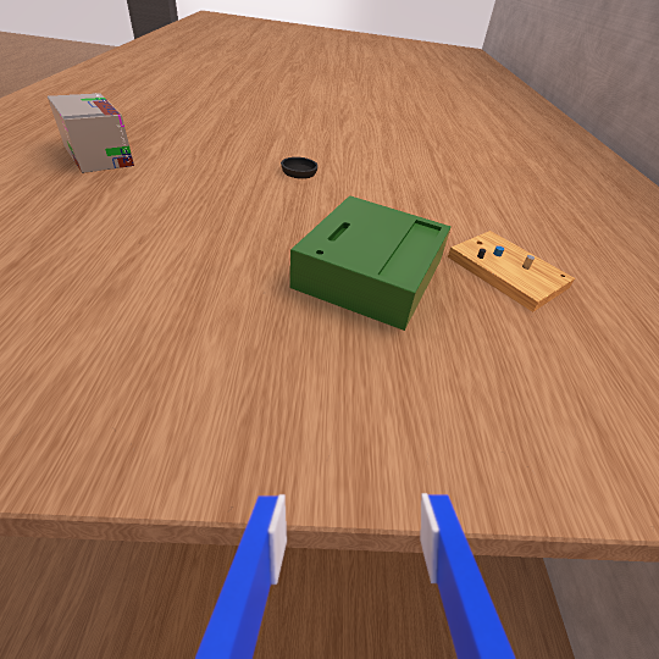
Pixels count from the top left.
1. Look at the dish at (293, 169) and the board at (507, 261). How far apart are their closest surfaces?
23 centimeters
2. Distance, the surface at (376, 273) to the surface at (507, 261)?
17 centimeters
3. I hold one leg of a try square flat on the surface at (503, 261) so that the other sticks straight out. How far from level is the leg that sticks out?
88 degrees
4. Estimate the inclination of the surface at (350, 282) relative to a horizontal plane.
90 degrees
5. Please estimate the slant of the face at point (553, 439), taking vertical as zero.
90 degrees
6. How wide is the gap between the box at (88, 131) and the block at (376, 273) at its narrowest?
29 centimeters
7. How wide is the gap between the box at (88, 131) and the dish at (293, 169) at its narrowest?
19 centimeters
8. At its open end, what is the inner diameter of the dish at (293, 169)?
4 centimeters
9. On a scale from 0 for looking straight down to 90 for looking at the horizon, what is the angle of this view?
47 degrees
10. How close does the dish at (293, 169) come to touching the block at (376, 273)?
14 centimeters
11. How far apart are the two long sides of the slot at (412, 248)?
3 centimeters
